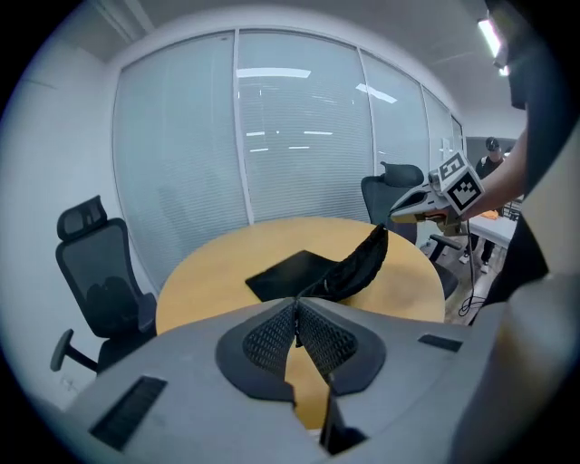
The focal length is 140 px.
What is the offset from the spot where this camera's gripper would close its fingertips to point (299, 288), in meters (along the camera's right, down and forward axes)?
(0.011, 0.090, 0.212)

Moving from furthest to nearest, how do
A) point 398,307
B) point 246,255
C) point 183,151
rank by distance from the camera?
point 183,151, point 246,255, point 398,307

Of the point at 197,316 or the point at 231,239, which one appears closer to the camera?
the point at 197,316

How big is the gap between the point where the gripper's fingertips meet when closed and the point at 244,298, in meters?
0.26

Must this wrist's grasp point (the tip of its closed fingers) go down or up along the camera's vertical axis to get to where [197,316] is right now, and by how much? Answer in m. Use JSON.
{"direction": "down", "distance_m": 0.149}

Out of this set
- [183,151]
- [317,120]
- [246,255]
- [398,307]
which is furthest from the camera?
[317,120]

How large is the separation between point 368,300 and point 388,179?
74.4cm

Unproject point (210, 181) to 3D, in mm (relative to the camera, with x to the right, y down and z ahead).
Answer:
(-534, -323, 789)

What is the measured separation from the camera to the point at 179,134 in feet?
2.07

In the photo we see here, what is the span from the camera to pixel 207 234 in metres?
0.89

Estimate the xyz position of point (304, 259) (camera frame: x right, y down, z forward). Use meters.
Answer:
(0.040, 0.096, 0.443)

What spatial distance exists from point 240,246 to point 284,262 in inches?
10.09

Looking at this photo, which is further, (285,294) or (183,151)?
(183,151)

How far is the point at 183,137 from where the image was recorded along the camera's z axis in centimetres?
64.5

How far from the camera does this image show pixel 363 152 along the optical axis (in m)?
0.94

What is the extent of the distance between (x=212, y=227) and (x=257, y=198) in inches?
14.97

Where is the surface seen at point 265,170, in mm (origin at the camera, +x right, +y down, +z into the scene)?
(-178, -398, 850)

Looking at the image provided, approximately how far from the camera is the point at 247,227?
2.884ft

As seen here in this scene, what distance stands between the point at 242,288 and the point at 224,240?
424 mm

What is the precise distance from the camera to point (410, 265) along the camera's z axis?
33.8 cm

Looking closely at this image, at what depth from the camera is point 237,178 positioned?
0.83m

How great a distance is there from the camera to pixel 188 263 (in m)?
0.48

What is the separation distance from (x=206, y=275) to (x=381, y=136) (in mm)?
1519

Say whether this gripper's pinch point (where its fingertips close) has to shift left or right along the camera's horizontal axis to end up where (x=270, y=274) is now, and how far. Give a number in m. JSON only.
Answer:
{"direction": "left", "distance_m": 0.071}

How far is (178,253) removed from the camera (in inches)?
34.27

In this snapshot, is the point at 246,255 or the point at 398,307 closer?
the point at 398,307

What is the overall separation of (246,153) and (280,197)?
0.37 meters
